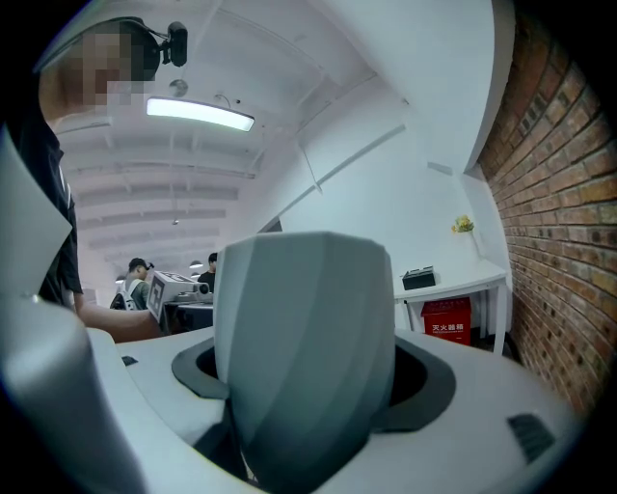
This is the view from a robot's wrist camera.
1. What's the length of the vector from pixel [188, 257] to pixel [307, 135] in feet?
21.8 feet
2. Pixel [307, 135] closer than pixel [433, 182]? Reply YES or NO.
NO
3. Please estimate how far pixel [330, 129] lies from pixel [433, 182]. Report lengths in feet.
4.5 feet
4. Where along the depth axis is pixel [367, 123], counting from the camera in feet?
4.0 feet
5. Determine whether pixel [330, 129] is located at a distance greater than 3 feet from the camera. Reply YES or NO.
YES
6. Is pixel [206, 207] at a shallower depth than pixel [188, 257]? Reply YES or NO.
YES
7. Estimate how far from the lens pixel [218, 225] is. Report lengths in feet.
17.5 feet
